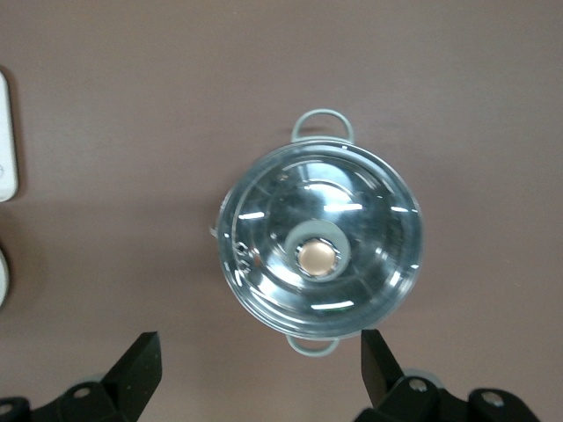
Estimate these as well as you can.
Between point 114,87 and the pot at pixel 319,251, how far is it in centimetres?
41.9 cm.
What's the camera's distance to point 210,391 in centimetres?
59.9 cm.
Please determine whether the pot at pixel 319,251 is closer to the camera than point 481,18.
Yes.
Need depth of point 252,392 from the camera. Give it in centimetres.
59.3 cm.
